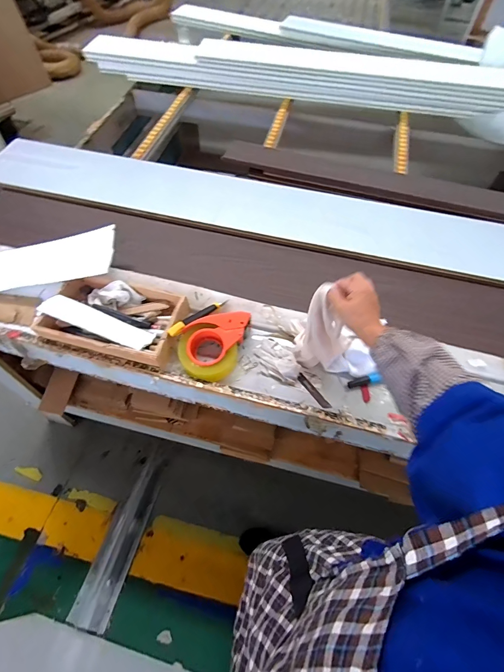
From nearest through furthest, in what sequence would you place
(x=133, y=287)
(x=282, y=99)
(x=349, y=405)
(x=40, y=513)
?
(x=349, y=405) < (x=133, y=287) < (x=40, y=513) < (x=282, y=99)

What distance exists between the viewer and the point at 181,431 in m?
1.150

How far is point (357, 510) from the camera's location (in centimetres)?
122.0

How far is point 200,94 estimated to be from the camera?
1.425 meters

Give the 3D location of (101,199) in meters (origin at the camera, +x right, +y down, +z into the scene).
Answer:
(-0.455, -0.414, 0.999)

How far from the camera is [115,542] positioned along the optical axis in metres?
1.179

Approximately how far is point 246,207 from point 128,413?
80.2 cm

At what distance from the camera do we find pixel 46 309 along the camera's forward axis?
0.707m

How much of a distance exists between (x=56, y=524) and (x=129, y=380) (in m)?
0.881

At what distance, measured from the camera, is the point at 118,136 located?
1438 millimetres

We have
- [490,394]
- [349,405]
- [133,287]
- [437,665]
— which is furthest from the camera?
[133,287]

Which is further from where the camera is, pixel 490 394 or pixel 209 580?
pixel 209 580

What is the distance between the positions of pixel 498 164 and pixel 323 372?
1551 millimetres

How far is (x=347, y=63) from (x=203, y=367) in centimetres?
164.4

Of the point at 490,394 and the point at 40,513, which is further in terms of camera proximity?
the point at 40,513

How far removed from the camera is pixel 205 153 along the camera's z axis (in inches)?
89.65

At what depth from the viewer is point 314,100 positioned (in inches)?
53.30

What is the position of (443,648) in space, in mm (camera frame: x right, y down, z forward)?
(118, 194, 205)

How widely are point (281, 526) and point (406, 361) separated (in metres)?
1.040

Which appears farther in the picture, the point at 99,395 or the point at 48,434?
the point at 48,434

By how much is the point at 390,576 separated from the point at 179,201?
101.1 centimetres

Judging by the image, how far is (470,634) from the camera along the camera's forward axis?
201 millimetres

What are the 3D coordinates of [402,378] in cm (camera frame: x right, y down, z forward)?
(20.2, 5.8, 44.6)
